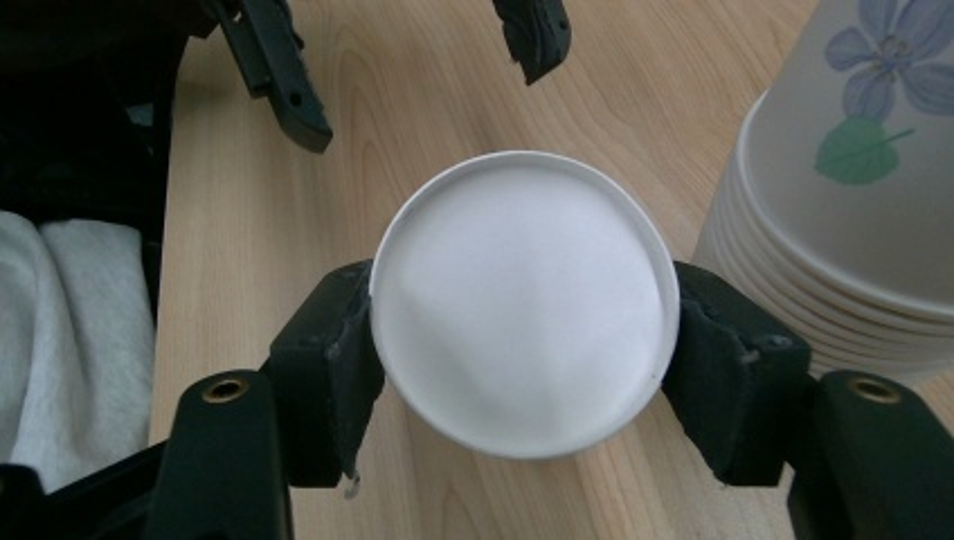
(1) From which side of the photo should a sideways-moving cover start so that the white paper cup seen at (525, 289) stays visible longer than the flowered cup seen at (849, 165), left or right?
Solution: right
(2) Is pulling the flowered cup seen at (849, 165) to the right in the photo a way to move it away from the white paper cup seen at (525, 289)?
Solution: yes
